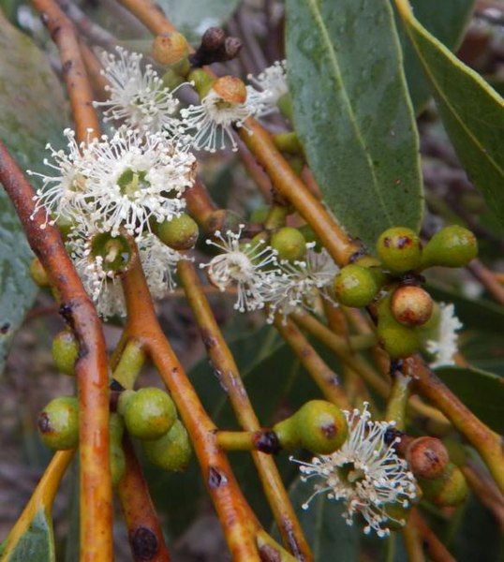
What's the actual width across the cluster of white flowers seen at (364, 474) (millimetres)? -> 18mm.
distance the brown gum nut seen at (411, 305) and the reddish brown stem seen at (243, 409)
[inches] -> 1in.
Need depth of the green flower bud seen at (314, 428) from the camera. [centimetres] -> 16cm.
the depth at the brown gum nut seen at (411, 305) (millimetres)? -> 175mm.
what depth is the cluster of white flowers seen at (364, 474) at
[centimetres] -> 18cm.
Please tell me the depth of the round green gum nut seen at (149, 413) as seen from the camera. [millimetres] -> 161mm.
